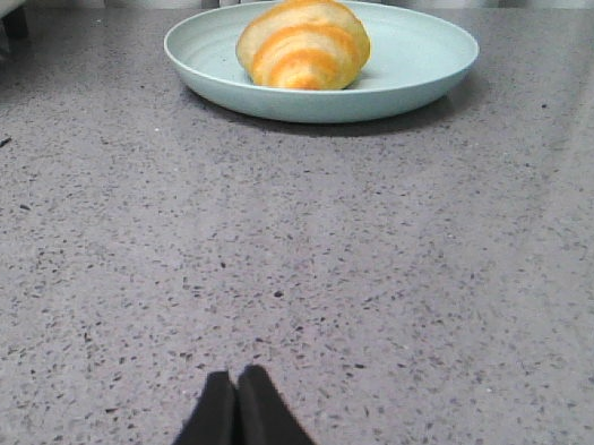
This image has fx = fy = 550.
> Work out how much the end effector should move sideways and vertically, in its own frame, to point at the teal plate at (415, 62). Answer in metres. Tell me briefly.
Go 0.126 m to the right and 0.063 m up.
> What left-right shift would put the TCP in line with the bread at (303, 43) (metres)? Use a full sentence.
Centering the tool tip on the bread at (303, 43) calls for a sideways translation of 0.040 m to the right.
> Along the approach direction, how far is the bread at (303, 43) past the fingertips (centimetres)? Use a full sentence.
The forward offset of the bread at (303, 43) from the gripper's fingertips along the tool axis is 24.8 cm.
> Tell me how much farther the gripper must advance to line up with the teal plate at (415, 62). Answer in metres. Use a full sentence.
For the fingertips to be even with the teal plate at (415, 62), the arm must advance 0.310 m.
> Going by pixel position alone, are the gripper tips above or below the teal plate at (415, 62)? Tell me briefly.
The gripper tips appear below the teal plate at (415, 62) in the 2D image.
